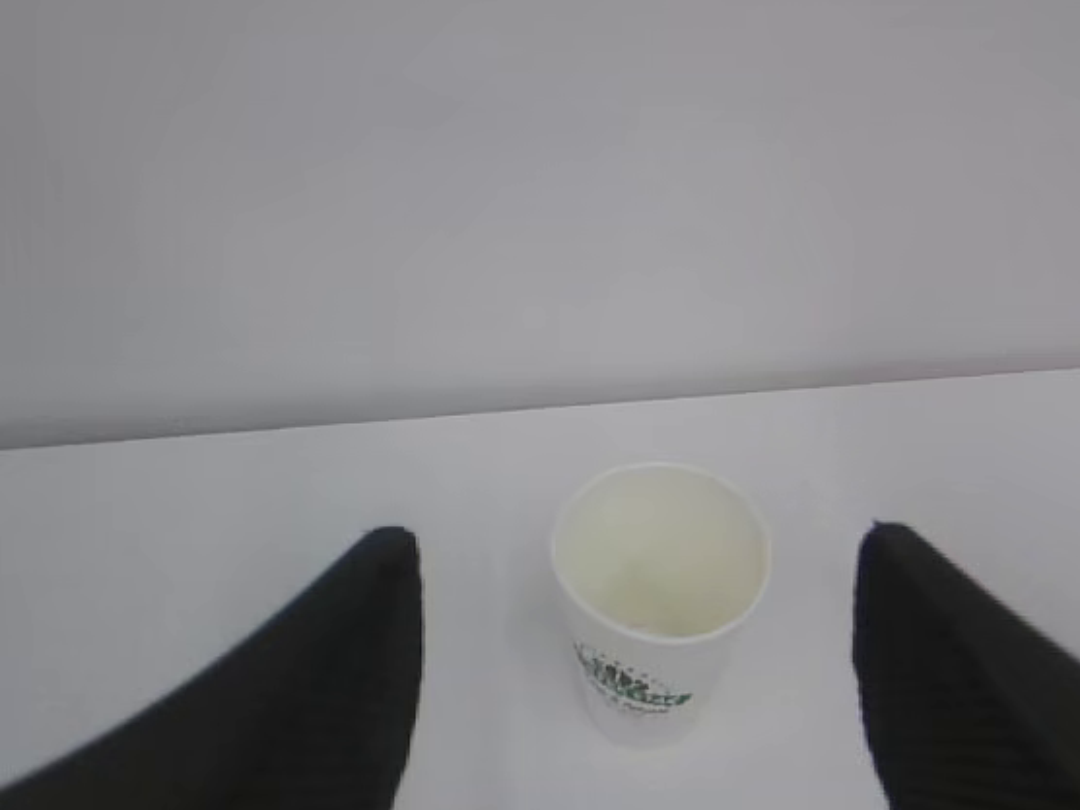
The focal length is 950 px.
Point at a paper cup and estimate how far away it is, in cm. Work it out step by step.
Position in the image: (657, 542)
Opposite edges: (640, 465), (697, 711)
Span in the image = √((697 − 640)² + (711 − 465)²) = 253 px
Actual span ≈ 10.9 cm
Depth = focal length × actual span ÷ span in the image = 950 × 10.9 ÷ 253 = 40.9 cm
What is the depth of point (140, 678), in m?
0.460
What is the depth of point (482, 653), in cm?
47.6
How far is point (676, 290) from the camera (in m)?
0.574
